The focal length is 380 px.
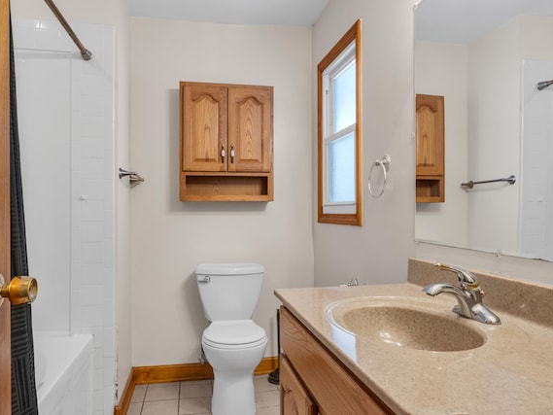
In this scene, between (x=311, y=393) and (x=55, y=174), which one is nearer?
(x=311, y=393)

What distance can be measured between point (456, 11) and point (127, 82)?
1.96 metres

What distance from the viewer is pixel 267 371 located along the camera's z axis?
8.86ft

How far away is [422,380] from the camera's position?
632 mm

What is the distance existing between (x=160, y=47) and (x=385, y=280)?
6.94ft

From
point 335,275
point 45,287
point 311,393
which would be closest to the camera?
point 311,393

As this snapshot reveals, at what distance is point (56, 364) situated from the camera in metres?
1.54

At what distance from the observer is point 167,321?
2.60m

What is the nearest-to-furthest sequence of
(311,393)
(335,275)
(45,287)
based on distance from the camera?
(311,393) < (45,287) < (335,275)

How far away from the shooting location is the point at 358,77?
6.48 ft

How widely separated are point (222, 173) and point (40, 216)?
1.05m

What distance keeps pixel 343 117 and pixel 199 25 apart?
4.00 ft

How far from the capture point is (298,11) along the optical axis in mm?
2555

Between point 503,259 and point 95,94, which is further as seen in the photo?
point 95,94

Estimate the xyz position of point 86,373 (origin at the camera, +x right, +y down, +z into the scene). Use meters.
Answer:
(-0.91, 0.80, 1.82)

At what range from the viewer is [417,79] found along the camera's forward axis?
1478 mm

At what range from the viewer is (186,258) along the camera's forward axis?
2.62m

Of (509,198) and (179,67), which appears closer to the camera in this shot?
(509,198)

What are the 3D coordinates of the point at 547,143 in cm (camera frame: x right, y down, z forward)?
(67, -16, 94)

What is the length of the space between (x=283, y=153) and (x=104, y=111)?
1263mm

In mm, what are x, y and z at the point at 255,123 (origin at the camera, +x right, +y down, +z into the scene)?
(-142, -554, 2511)

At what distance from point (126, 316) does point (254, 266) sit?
0.85m

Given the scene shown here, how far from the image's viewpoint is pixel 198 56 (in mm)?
2652
